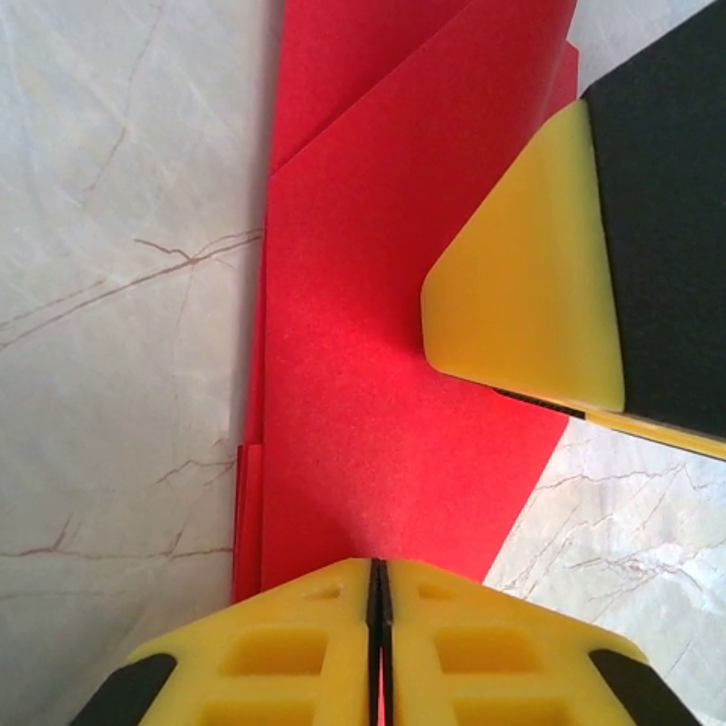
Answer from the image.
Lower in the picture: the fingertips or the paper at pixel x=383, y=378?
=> The fingertips are lower in the picture.
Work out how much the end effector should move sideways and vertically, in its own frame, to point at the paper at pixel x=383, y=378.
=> Move 0.1 centimeters to the right and 2.5 centimeters up.
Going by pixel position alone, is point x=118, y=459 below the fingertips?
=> No.
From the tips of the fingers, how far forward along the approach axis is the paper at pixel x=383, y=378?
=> That'd be 2.3 centimeters.
